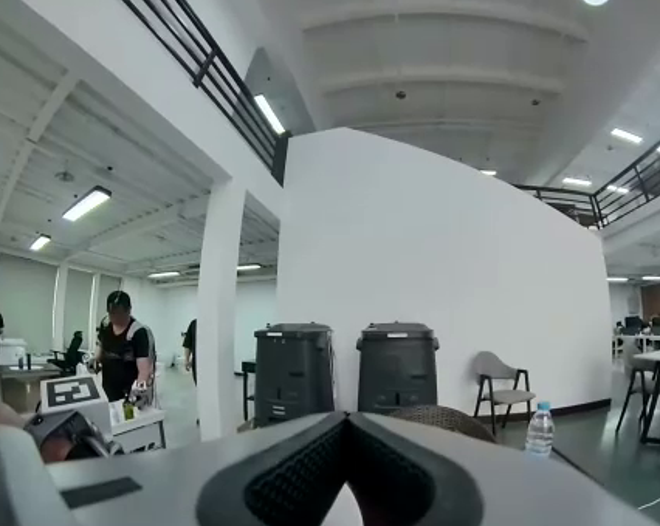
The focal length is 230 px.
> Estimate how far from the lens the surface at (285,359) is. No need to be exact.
Close to 157 cm.
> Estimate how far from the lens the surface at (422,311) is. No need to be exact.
Close to 211 cm.
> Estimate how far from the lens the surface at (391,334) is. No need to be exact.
Close to 145 cm.
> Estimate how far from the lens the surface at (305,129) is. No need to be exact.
Close to 505 cm.
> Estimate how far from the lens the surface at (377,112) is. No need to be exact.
Close to 494 cm.
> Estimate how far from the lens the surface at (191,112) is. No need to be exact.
Close to 148 cm.
